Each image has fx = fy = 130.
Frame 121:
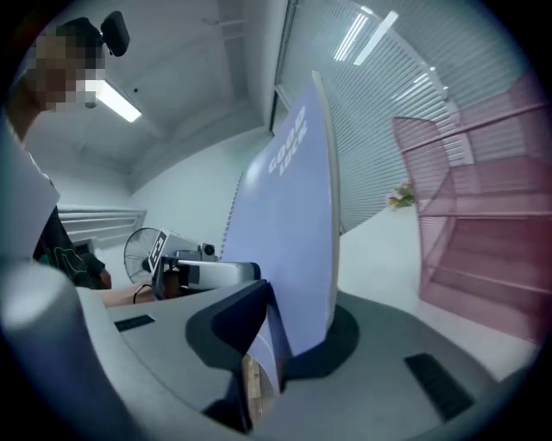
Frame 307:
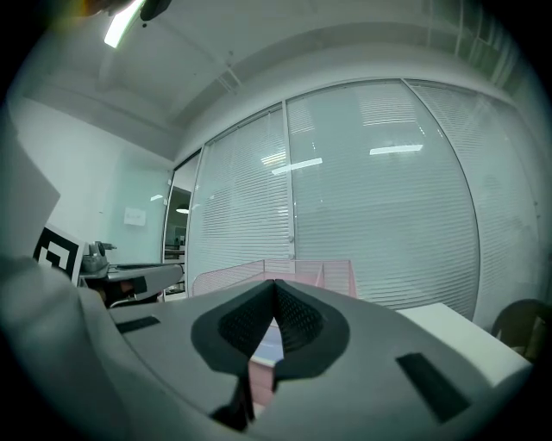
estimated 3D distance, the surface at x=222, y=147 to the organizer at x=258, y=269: 1.3 metres
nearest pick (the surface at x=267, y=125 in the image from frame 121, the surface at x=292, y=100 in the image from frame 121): The surface at x=292, y=100 in the image from frame 121
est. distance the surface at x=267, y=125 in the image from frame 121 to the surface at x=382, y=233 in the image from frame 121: 2.2 metres
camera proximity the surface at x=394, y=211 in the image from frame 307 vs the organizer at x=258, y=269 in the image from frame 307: The organizer at x=258, y=269 in the image from frame 307
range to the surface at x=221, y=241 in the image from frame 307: 0.9 metres
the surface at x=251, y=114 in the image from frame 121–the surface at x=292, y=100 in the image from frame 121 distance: 1.4 metres
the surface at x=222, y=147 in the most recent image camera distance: 1.2 metres
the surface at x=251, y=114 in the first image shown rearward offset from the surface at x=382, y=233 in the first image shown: 1.6 metres
